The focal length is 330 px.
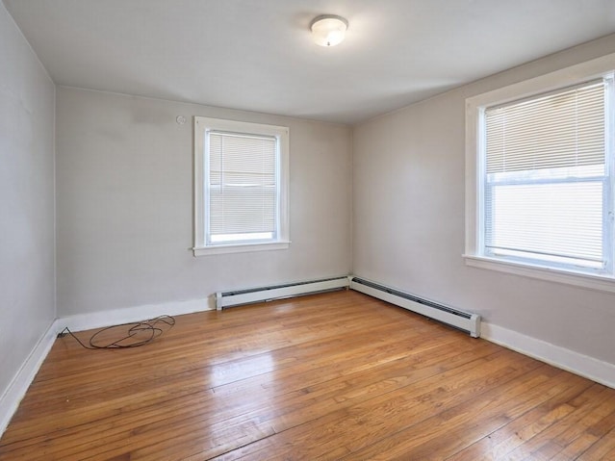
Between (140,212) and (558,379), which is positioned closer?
(558,379)

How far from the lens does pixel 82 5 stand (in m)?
1.94

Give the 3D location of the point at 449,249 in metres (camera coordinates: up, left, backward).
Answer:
(-0.20, -1.50, -3.48)

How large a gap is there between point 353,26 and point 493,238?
225cm

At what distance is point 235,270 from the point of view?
414cm

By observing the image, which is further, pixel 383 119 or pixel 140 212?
pixel 383 119

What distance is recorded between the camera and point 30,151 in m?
2.45

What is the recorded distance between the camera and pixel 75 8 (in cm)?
197

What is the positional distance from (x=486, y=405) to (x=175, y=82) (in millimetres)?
3610

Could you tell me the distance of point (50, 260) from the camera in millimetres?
3037

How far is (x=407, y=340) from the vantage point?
3090 mm

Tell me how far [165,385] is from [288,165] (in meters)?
2.96

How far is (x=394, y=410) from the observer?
2028 millimetres

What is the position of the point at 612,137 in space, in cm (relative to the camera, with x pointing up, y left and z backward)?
(65, -212, -230)

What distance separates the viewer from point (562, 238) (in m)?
2.60

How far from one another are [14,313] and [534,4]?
370 centimetres

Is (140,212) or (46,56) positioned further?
(140,212)

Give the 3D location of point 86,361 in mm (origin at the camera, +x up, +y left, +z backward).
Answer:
(-1057, 1789, -2667)

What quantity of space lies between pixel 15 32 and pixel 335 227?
12.4 ft

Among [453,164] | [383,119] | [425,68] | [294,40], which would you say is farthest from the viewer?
[383,119]

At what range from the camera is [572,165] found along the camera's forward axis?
2515mm

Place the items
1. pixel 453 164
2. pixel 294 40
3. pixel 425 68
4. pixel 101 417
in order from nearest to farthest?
1. pixel 101 417
2. pixel 294 40
3. pixel 425 68
4. pixel 453 164

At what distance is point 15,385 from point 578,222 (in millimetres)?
4046
